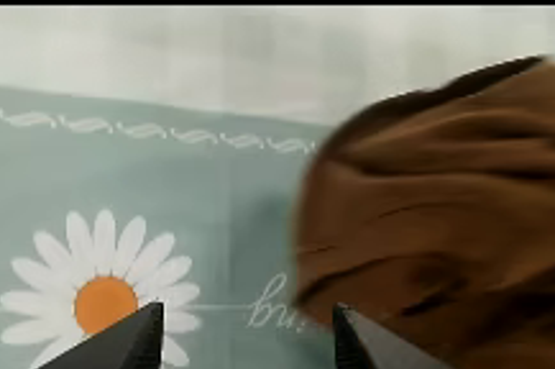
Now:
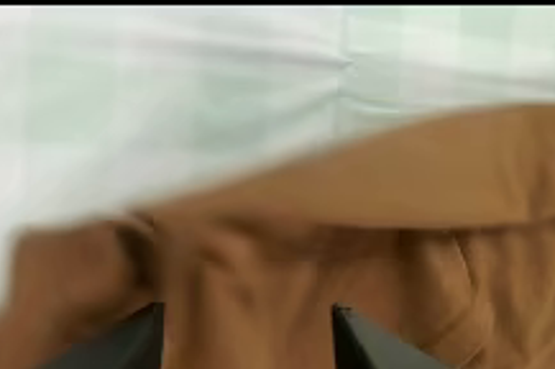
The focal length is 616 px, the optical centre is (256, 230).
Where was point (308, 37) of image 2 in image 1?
out of view
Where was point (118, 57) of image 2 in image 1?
out of view
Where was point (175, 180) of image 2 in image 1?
out of view
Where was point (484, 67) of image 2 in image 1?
out of view
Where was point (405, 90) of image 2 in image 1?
out of view
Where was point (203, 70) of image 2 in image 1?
out of view
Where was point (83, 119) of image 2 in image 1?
out of view
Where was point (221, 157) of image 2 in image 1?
out of view
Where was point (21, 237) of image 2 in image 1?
out of view
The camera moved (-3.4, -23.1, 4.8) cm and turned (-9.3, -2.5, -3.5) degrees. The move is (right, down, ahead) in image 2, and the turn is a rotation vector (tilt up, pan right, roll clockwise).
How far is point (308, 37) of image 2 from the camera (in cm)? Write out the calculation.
In image 1: out of view, so can't triangulate
Estimated depth ≈ 33.1 cm
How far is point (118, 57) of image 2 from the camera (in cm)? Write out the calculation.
In image 1: out of view, so can't triangulate
Estimated depth ≈ 29.6 cm
